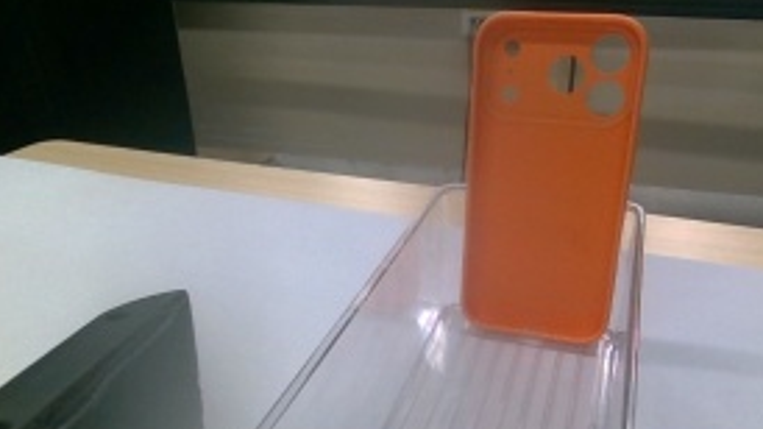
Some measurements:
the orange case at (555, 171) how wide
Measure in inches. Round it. ~3 inches
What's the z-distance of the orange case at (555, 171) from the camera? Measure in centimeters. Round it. ~28 centimeters
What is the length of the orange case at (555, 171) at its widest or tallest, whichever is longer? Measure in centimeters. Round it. ~15 centimeters
